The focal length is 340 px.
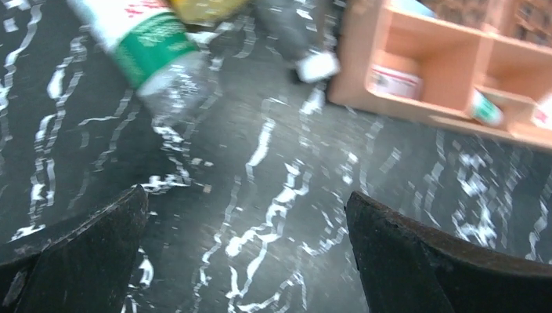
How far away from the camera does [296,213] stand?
341mm

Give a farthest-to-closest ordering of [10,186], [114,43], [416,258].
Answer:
1. [10,186]
2. [114,43]
3. [416,258]

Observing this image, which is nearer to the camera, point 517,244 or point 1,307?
point 1,307

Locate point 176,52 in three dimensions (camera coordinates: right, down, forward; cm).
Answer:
(-7.6, -7.9, 25.2)

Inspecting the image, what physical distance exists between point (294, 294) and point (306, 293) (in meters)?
0.012

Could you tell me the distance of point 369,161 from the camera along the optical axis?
0.350 metres

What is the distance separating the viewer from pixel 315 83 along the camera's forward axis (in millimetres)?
335

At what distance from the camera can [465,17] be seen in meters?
0.313

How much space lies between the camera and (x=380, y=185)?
1.162 feet

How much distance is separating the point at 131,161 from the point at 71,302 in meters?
0.242

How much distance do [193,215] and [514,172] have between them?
34.2cm

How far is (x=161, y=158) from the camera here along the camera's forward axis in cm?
31.4

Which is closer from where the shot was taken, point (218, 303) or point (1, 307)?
point (1, 307)

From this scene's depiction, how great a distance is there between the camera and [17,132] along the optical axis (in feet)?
0.951

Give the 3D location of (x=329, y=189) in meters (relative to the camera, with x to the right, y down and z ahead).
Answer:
(0.053, 0.033, 0.345)

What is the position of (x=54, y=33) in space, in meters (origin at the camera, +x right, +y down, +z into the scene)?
(-0.201, -0.112, 0.289)

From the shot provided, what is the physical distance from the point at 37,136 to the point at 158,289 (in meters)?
0.184

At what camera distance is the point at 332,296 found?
354mm

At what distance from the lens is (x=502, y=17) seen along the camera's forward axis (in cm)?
33.5

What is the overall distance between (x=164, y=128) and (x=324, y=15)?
0.574 ft

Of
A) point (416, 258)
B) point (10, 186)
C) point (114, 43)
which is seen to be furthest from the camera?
point (10, 186)

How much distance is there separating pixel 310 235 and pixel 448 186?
15.5 cm

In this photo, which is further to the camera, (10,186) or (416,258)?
(10,186)
